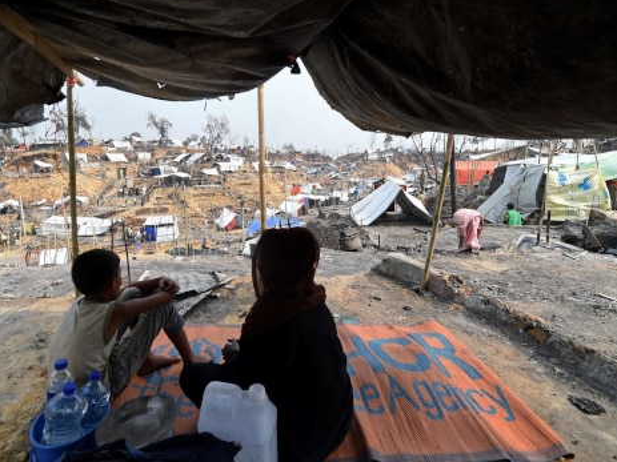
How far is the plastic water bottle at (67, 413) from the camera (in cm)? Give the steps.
Opposite edges: (67, 381), (62, 445)
Real size ≈ 26.6 cm
Apparent size = √((67 - 62)² + (445 - 381)²) = 64 px
Focal length ≈ 360 px
Depth = focal length · real size / apparent size = 360 · 26.6 / 64 = 149.6 cm
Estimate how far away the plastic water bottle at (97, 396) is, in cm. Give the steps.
Opposite edges: (94, 370), (95, 427)
Real size ≈ 27.4 cm
Apparent size = √((95 - 94)² + (427 - 370)²) = 57 px
Depth = focal length · real size / apparent size = 360 · 27.4 / 57 = 173.1 cm
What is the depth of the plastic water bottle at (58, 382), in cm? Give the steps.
Opposite edges: (60, 358), (48, 400)
Real size ≈ 19.9 cm
Apparent size = √((60 - 48)² + (400 - 358)²) = 44 px
Depth = focal length · real size / apparent size = 360 · 19.9 / 44 = 162.8 cm
